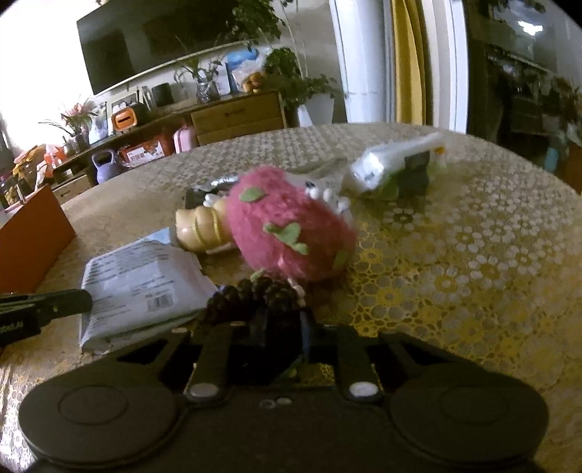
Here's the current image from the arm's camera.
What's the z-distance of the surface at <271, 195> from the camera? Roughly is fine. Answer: It's roughly 0.16 metres from the lens.
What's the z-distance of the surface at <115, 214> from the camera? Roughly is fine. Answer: It's roughly 0.38 metres from the lens.
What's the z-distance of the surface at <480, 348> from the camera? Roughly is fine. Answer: It's roughly 0.13 metres from the lens.
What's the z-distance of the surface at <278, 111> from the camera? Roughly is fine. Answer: It's roughly 1.38 metres from the lens.
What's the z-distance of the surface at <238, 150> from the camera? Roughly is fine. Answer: It's roughly 0.50 metres from the lens.
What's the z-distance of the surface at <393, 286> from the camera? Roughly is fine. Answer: It's roughly 0.19 metres from the lens.
